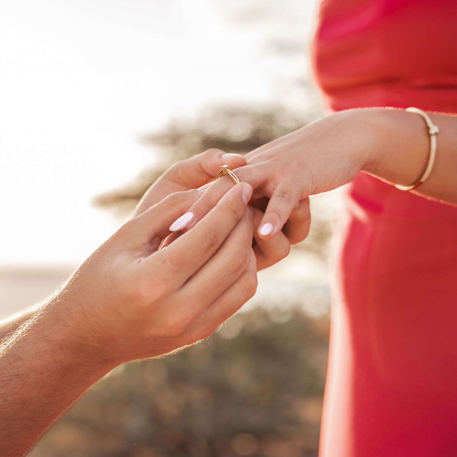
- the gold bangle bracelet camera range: 44.8cm
